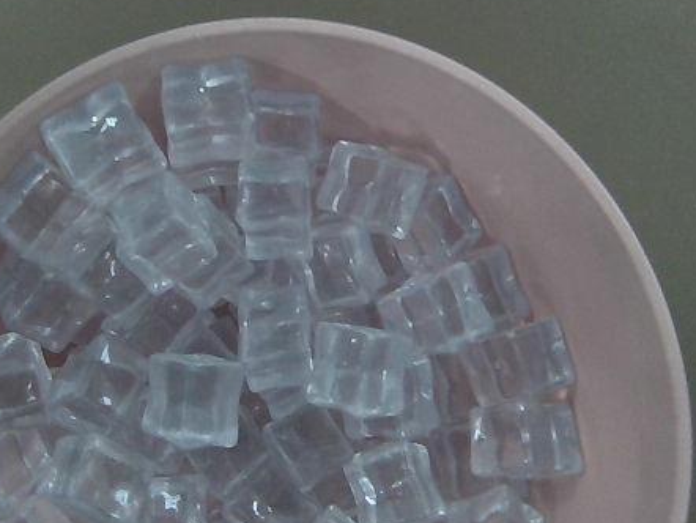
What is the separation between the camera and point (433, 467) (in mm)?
225

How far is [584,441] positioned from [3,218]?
17.3 centimetres

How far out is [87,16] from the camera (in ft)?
0.922

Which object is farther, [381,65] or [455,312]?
[455,312]

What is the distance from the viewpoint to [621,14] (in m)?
0.284

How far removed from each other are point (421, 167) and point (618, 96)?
0.351 ft

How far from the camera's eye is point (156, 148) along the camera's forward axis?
0.201m

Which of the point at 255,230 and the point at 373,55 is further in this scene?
the point at 255,230

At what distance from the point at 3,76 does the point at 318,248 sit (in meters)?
0.154

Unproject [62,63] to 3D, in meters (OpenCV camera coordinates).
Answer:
(-0.112, -0.078, 0.279)

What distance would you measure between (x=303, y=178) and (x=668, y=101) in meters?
0.154

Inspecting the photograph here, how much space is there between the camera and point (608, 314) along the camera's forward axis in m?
0.200

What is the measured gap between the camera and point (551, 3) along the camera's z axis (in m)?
0.284

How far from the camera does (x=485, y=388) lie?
0.224 m

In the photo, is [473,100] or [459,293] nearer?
[473,100]

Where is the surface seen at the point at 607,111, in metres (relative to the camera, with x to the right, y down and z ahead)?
(0.097, -0.057, 0.281)

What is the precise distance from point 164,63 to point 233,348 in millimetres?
88

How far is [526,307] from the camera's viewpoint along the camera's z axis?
0.224m

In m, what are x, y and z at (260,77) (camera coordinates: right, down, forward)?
(-0.024, -0.051, 0.201)

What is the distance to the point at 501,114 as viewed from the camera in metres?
0.189

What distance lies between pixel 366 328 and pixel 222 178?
62 mm
